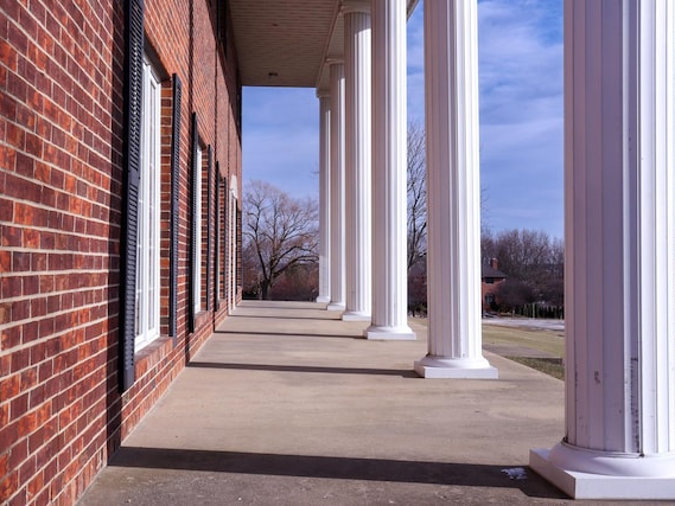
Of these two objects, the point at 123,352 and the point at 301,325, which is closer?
the point at 123,352

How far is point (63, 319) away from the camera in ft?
11.1

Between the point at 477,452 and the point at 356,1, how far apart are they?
12771mm

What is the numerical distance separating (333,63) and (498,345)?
10571mm

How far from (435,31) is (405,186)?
397 cm

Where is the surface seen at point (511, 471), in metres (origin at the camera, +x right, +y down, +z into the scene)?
(1.06, 1.32, 4.41)

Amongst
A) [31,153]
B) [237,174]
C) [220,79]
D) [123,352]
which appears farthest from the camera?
[237,174]

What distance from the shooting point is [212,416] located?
5927 millimetres

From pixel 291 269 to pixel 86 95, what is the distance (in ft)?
156

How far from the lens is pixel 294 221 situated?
51.4 metres

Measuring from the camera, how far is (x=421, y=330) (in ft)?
46.2

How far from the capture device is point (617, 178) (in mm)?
3973

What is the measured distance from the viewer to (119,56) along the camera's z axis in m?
4.69

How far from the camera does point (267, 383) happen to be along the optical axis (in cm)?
766

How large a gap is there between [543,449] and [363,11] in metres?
13.1

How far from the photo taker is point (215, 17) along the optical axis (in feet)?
45.0

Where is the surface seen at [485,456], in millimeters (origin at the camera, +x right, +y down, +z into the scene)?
(972, 1338, 4769)

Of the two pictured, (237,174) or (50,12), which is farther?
(237,174)

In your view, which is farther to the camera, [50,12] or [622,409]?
[622,409]

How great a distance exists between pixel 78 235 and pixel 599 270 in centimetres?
277

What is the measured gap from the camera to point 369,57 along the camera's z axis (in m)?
15.8

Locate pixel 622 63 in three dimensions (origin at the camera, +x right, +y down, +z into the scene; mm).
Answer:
(1555, -1037, 3971)

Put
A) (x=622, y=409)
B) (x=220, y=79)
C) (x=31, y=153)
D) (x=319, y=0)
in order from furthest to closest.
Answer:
1. (x=319, y=0)
2. (x=220, y=79)
3. (x=622, y=409)
4. (x=31, y=153)
